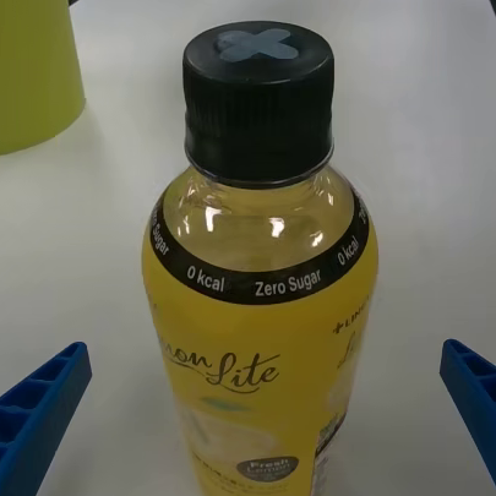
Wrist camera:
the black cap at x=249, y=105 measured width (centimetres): 2.8
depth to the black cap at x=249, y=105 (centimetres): 8.5
